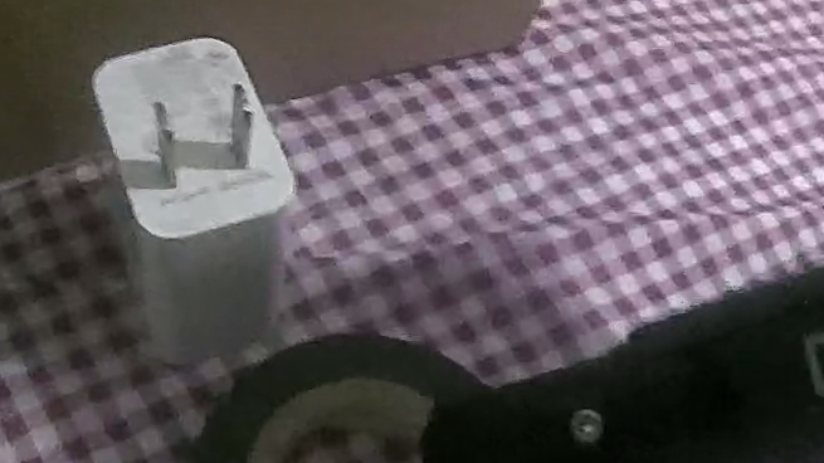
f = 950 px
[request] if the fingers only open to 0.5 inches, is the white charger too wide for them? Format: JSON
[reply] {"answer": true}
[request] right or left: to end up in the horizontal centre of the frame, which way does the white charger move? Format: JSON
[reply] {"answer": "right"}
